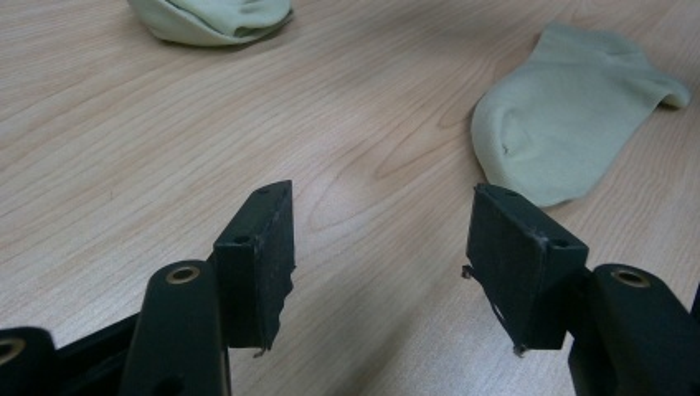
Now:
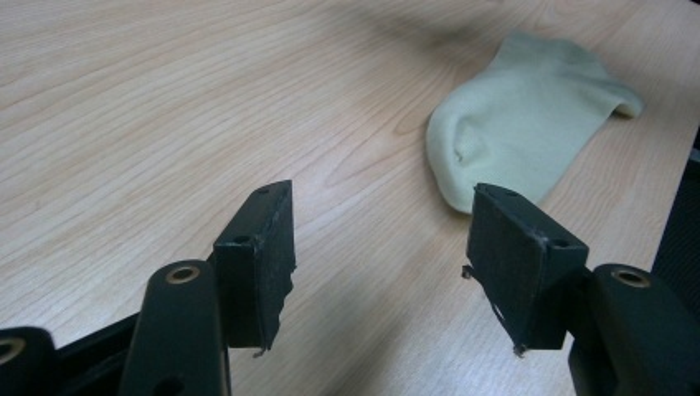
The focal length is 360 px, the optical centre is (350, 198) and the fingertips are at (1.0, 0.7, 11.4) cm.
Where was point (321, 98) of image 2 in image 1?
[365, 92]
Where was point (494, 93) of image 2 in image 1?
[537, 85]
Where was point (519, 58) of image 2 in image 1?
[559, 50]
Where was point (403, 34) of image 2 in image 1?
[440, 29]
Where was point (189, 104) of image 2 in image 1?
[240, 100]
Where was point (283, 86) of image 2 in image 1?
[327, 82]
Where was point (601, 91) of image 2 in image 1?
[646, 82]
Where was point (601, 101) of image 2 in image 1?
[647, 92]
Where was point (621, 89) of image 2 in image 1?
[666, 80]
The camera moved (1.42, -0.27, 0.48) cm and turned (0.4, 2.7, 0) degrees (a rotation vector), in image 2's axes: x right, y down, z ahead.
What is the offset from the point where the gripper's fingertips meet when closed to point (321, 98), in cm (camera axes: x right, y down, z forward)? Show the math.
In image 1: (365, 92)
Lens distortion: small
With the camera's turn undone = (365, 92) rotated by (-0.4, -2.7, 0) degrees = (348, 95)
Shift in x = 348 − 321 = 27 px
Pixels from centre = 348 − 350 = -2 px
Depth = (focal length × move right − pixels from centre × move ahead) / shift = (360 × 1.42 − (-2) × 0.48) / 27 = (511.2 − (-0.96)) / 27 = 512.16 / 27 = 19.0 cm
Right of the camera = (x − centre x) × depth / focal length = (321 − 350) × 19.0 / 360 = -1.5 cm
Down from the camera = (y − centre y) × depth / focal length = (98 − 198) × 19.0 / 360 = -5.3 cm
From the fingertips = (right, down, depth) − fingertips = (-1.5, -5.3, 19.0) − (1.0, 0.7, 11.4) = (-2.5, -6.0, 7.6) cm
Between the fingers? no
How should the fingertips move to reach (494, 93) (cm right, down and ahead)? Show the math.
In image 1: (537, 85)
Lens distortion: small
With the camera's turn undone = (537, 85) rotated by (-0.4, -2.7, 0) degrees = (516, 90)
Shift in x = 516 − 494 = 22 px
Pixels from centre = 516 − 350 = 166 px
Depth = (focal length × move right − pixels from centre × move ahead) / shift = (360 × 1.42 − 166 × 0.48) / 22 = (511.2 − 79.68) / 22 = 431.52 / 22 = 19.6 cm
Right of the camera = (x − centre x) × depth / focal length = (494 − 350) × 19.6 / 360 = 7.8 cm
Down from the camera = (y − centre y) × depth / focal length = (93 − 198) × 19.6 / 360 = -5.7 cm
From the fingertips = (right, down, depth) − fingertips = (7.8, -5.7, 19.6) − (1.0, 0.7, 11.4) = (6.8, -6.4, 8.2) cm
Between the fingers? no
